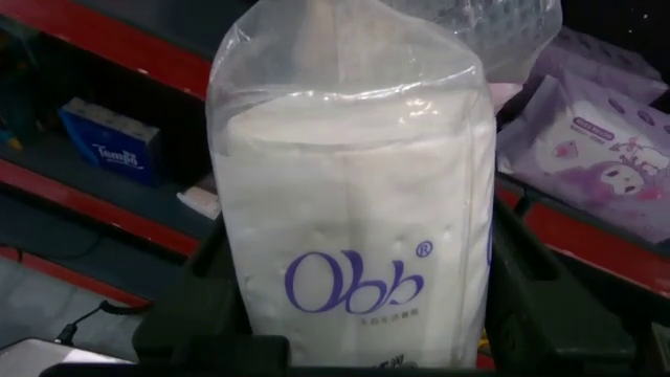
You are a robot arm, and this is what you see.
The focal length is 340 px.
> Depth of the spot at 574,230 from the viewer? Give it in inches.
Close to 13.3 inches.
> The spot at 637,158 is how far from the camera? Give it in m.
0.277 meters, roughly.
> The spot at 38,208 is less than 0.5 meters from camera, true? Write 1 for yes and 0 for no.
0
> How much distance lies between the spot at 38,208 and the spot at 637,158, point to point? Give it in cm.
It's about 131.0 centimeters.
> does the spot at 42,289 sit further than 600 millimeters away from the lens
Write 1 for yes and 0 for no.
1
